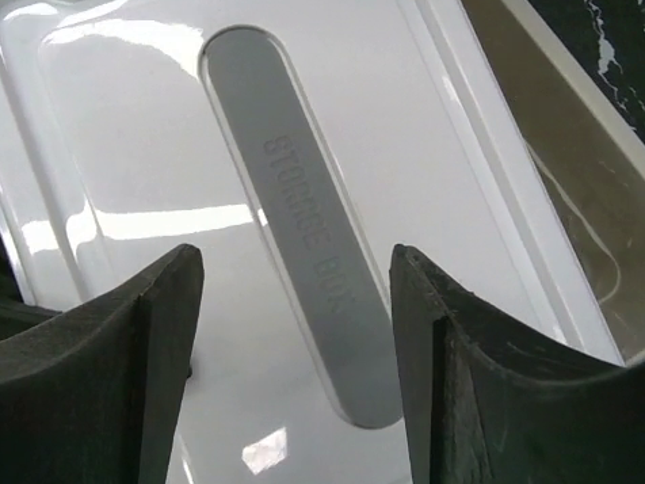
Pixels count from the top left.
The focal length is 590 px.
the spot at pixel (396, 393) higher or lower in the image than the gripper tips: lower
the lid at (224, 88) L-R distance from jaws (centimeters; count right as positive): -3.1
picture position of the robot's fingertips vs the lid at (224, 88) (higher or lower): lower
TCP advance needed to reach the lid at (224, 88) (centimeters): 10.1
